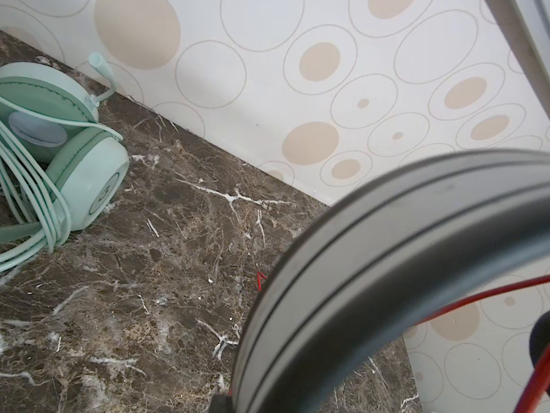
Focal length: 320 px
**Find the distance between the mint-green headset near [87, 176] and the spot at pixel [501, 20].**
Approximately 21 inches

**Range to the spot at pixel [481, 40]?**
Approximately 19 inches

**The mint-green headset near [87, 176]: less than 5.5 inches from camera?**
No

